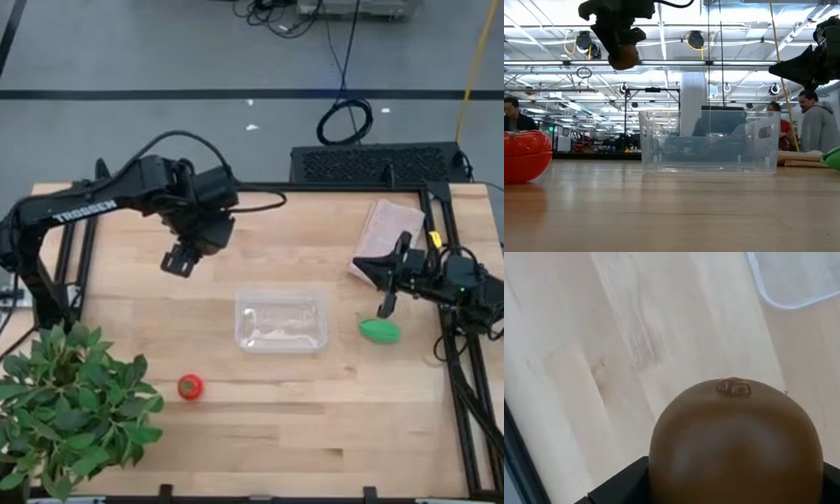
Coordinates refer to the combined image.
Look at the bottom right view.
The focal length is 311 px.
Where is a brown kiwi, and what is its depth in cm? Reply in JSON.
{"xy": [735, 480], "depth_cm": 7.7}
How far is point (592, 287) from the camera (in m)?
0.32
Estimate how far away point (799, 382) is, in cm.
30.3
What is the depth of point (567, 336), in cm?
32.8
